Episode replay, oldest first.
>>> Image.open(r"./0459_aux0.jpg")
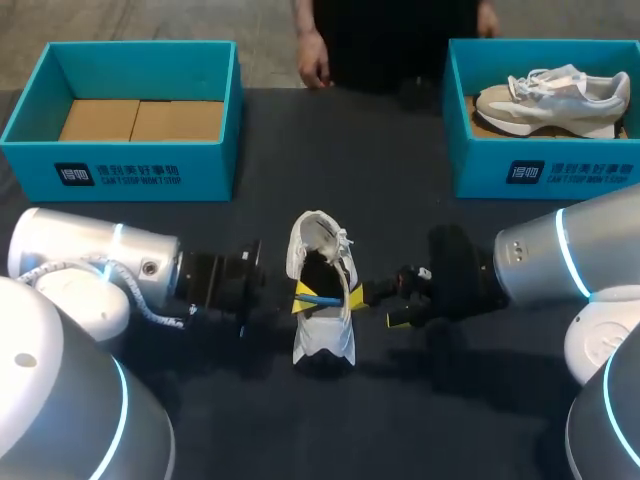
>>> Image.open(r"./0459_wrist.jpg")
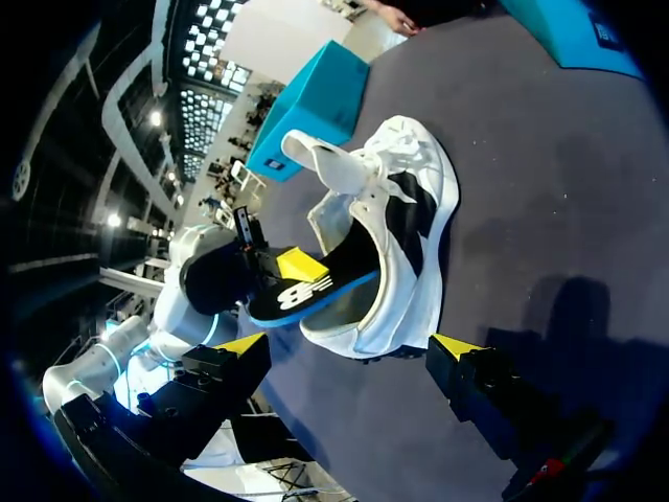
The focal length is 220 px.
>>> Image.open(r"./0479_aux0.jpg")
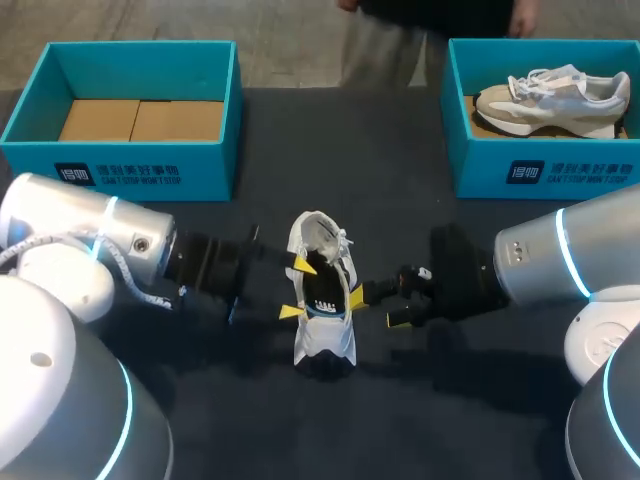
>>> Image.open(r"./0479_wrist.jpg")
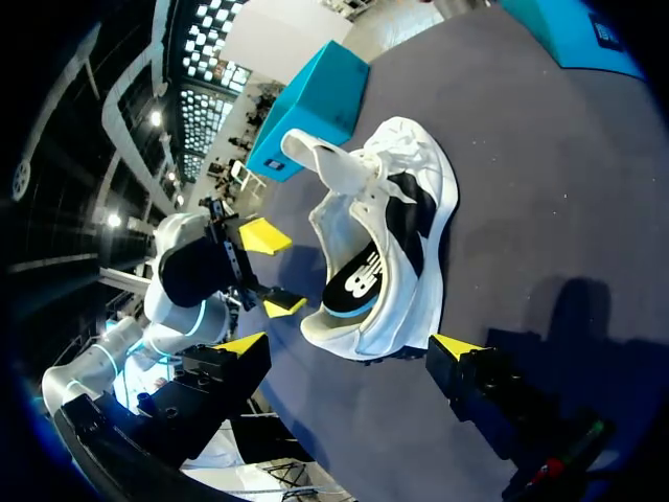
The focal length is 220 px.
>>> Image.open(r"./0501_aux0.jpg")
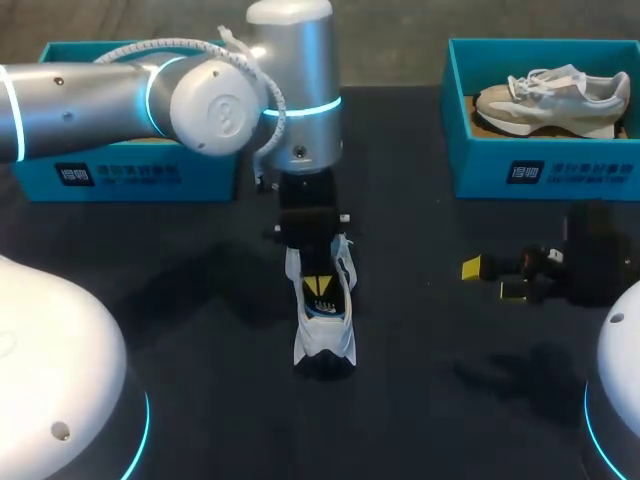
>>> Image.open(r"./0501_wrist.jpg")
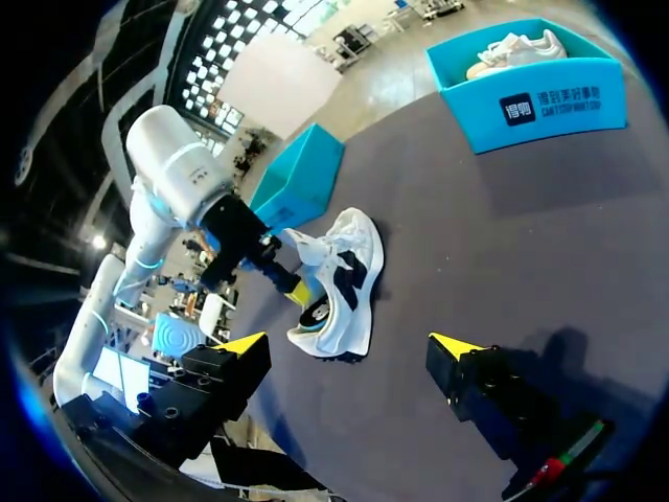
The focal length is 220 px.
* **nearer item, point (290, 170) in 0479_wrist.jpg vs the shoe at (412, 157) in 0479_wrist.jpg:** the shoe at (412, 157) in 0479_wrist.jpg
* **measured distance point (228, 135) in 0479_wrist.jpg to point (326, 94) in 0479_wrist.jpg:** 742.3 centimeters
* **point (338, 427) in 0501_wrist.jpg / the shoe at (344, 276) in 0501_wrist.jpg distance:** 27.4 centimeters
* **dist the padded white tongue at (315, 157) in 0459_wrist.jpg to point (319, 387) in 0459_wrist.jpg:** 33.9 centimeters
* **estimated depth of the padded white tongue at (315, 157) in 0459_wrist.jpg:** 13.9 centimeters
